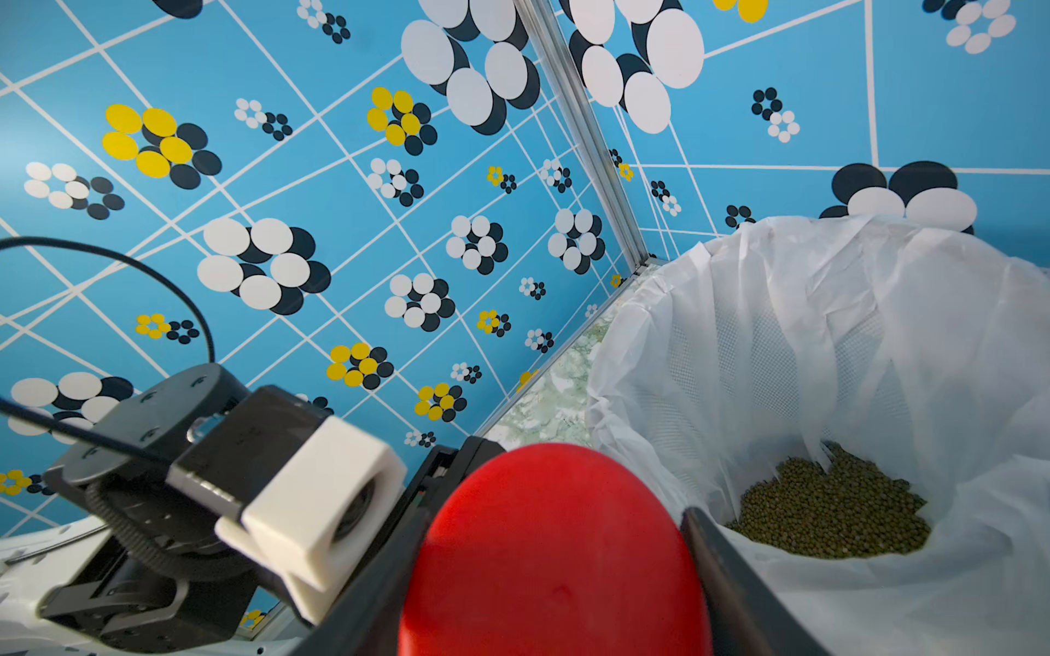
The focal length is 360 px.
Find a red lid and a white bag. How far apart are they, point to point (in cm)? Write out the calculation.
Red lid: pixel (555, 563), depth ~ 7.6 cm
White bag: pixel (865, 333), depth ~ 28.1 cm
Gap across the image ~ 24.6 cm
Depth gap = 28.1 - 7.6 = 20.5 cm
Straight-line distance = sqrt(gap across the image**2 + depth gap**2) = sqrt(24.6**2 + 20.5**2) = 32.0 cm
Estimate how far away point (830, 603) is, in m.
0.15
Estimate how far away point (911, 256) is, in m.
0.23
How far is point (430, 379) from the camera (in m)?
0.69
